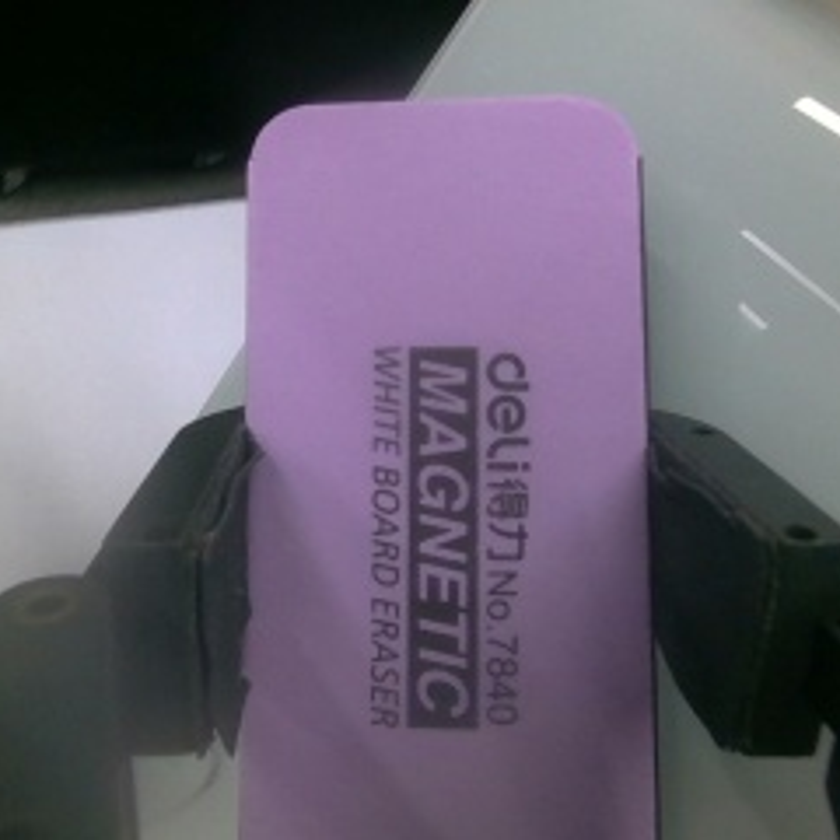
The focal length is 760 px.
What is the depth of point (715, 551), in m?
0.076
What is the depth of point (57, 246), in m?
0.433
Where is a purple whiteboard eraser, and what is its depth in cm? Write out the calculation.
Location: (449, 638)
Endpoints: (257, 469), (642, 469)
Span in pixels = 642 − 257 = 385 px
Real span ≈ 4.6 cm
Distance from the camera = focal length × real span / span in pixels = 760 × 4.6 / 385 = 9.1 cm
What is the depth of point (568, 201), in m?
0.090
